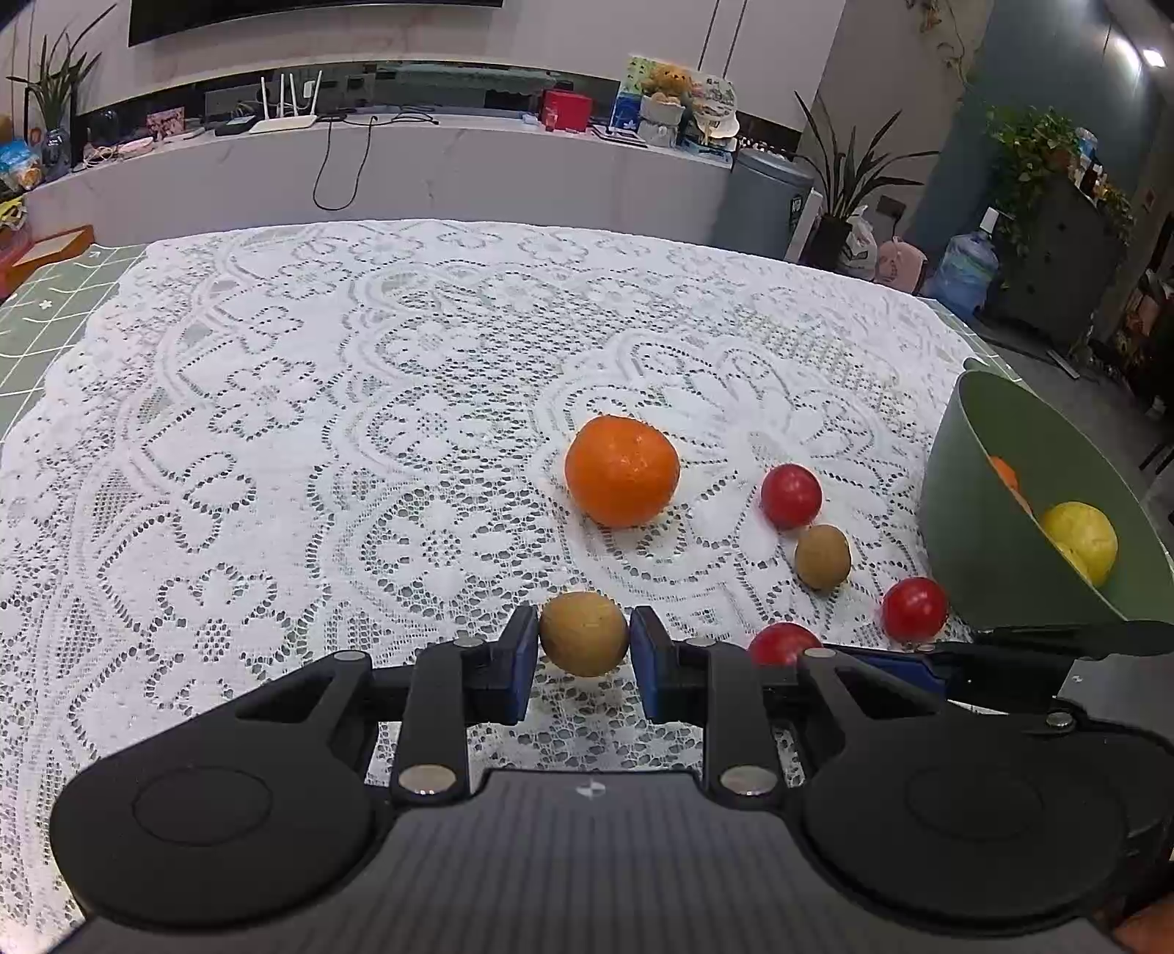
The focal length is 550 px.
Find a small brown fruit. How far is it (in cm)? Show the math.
Location: (584, 633)
Edges: (580, 591), (587, 677)
Size in pixels = √((587 − 580)² + (677 − 591)²) = 86 px
Real size ≈ 2.3 cm
Distance from the camera = focal length × real size ÷ size in pixels = 550 × 2.3 ÷ 86 = 14.7 cm
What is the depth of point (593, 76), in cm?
142.9
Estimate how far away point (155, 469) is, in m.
0.198
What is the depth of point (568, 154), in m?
1.404
